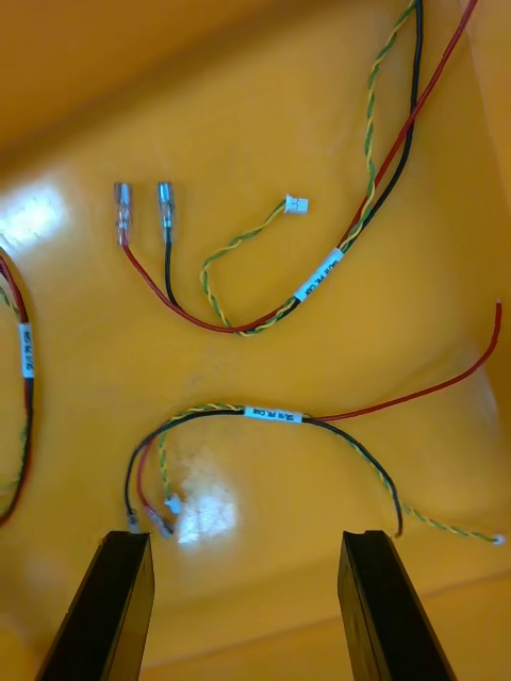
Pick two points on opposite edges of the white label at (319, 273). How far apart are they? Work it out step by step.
Actual span: about 2.4 cm
Opposite edges: (297, 299), (340, 251)
Span in the image = sqrt((340 - 297)^2 + (299 - 251)^2) = 64 px
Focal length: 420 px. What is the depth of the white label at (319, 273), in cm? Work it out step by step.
Distance from the camera = focal length * actual span / span in the image = 420 * 2.4 / 64 = 15.8 cm
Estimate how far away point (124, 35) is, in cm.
11.6
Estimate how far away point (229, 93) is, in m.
0.143
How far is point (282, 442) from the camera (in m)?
0.188
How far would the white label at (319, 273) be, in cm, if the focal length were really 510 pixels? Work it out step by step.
Distance from the camera = focal length * actual span / span in the image = 510 * 2.4 / 64 = 19.1 cm
